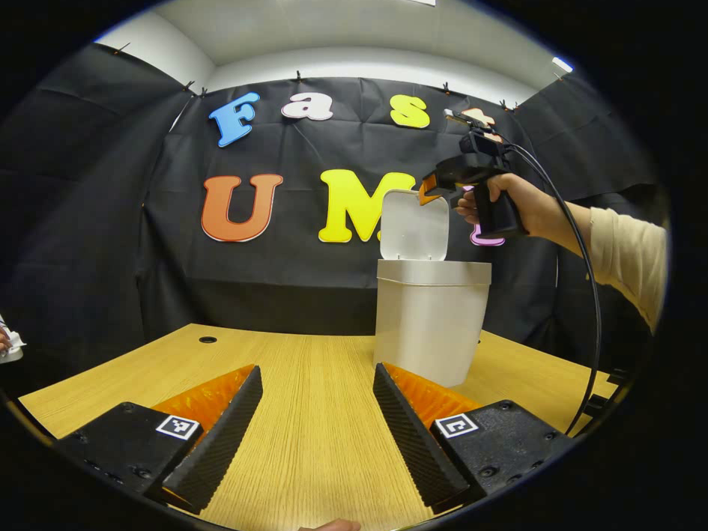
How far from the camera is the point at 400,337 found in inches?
14.94

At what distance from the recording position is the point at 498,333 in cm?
82.7

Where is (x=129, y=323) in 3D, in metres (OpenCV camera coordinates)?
(-0.794, 0.233, 0.548)

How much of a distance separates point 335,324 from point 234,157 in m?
0.795

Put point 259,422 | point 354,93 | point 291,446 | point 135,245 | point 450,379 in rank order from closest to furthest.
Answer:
point 291,446, point 259,422, point 450,379, point 135,245, point 354,93

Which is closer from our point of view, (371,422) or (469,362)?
(371,422)

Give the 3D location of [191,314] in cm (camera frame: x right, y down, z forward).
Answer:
(-57.2, 20.0, 69.3)

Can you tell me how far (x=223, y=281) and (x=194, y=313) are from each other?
186mm

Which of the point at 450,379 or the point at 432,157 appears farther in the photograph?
the point at 432,157

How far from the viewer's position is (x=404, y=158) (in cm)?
83.5

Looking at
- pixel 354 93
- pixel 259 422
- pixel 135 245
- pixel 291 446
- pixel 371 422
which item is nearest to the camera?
pixel 291 446

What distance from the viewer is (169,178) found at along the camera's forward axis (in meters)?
0.661

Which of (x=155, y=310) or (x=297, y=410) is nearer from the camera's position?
(x=297, y=410)

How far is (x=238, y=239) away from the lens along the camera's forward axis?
730 mm

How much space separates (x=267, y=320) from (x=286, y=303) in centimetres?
9.6

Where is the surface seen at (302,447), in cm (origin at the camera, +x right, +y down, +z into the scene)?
(-5.3, 25.4, 20.8)

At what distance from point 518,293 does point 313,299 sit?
32.55 inches

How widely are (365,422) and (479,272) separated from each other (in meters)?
0.323

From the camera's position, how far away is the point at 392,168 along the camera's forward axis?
823 millimetres

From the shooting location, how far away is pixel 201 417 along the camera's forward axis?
0.227 feet

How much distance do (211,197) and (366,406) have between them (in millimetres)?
854

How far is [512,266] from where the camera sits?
0.826 meters

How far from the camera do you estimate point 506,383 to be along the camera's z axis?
0.371 meters
